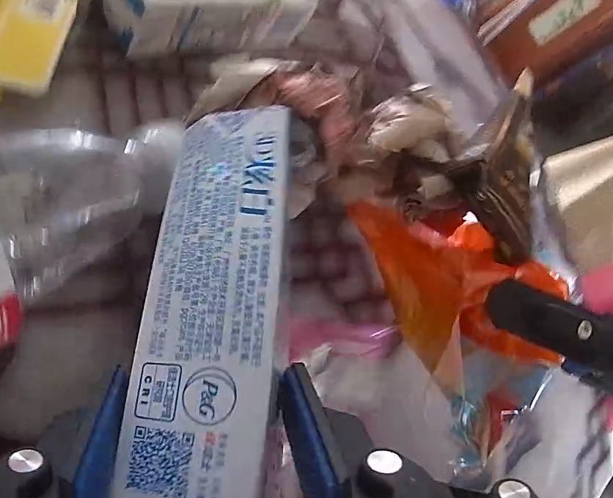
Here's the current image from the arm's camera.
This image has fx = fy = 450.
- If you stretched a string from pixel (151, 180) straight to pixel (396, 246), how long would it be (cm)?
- Approximately 10.1 cm
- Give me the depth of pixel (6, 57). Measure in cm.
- Approximately 13.1 cm
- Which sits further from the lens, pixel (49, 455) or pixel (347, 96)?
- Pixel (347, 96)
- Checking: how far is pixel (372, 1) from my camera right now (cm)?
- Approximately 35.9 cm
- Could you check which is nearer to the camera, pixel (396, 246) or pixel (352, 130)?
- Pixel (352, 130)
